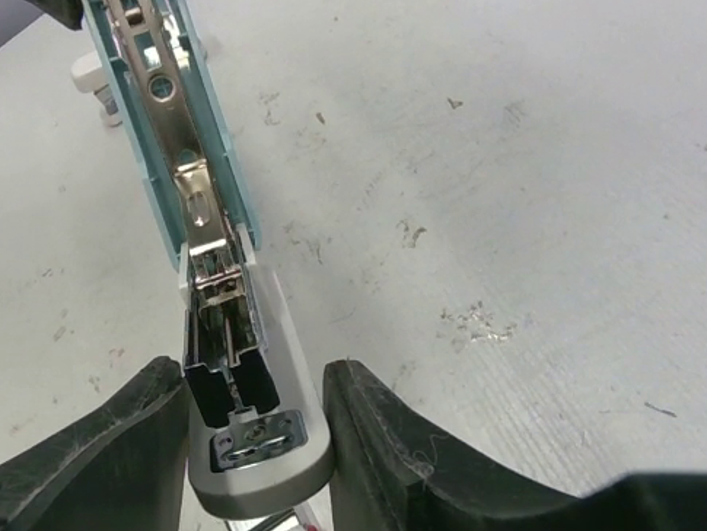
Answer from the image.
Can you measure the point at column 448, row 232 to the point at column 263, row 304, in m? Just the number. 0.232
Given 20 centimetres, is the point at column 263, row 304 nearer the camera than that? yes
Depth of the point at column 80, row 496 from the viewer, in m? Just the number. 0.066
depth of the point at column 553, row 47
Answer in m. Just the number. 0.411
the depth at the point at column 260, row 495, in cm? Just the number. 11.5
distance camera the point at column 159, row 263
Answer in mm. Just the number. 430
